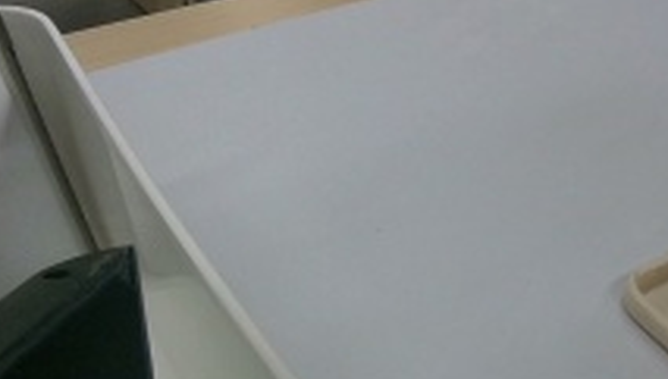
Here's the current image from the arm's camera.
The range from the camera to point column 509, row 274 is 29.3 centimeters.
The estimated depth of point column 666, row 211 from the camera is 32.7 centimeters.
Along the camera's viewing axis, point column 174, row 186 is 33.7 centimeters out.
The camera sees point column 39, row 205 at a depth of 26.1 centimeters.
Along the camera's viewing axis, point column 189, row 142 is 36.7 centimeters out.
